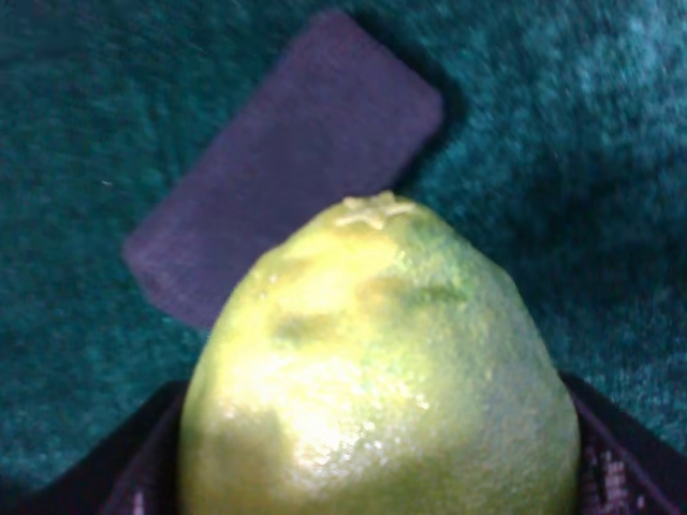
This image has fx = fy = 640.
3D dist point x=604, y=288 to point x=396, y=170: 4 inches.
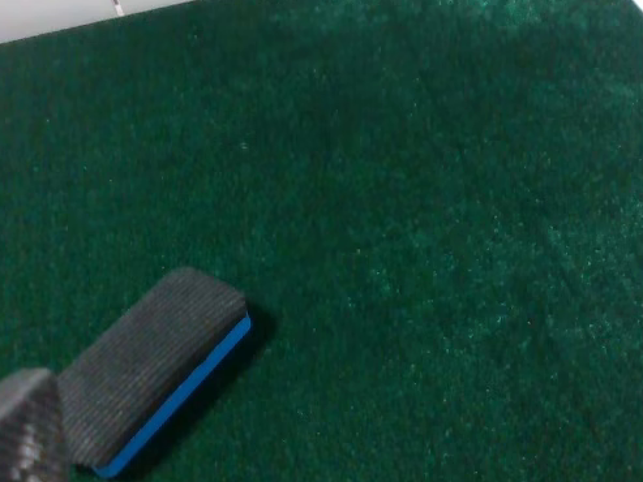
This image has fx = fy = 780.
3D dist point x=583, y=464 to point x=125, y=147: 14 inches.
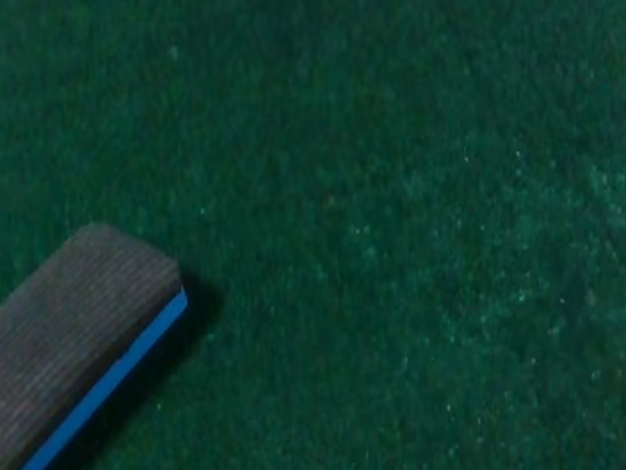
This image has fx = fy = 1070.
3D dist point x=440, y=444 to point x=217, y=319: 4 inches.
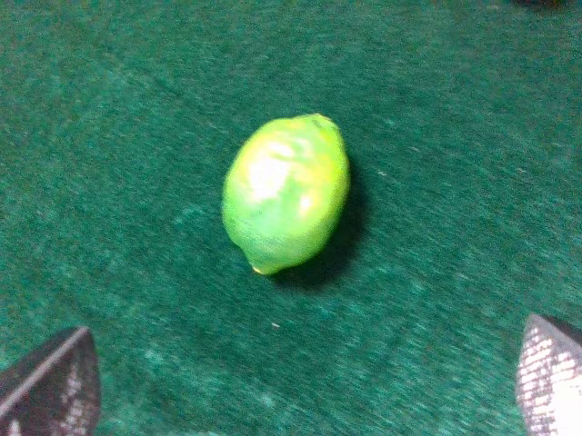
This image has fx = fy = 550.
3D dist point x=366, y=14 to point x=43, y=185: 9 inches.
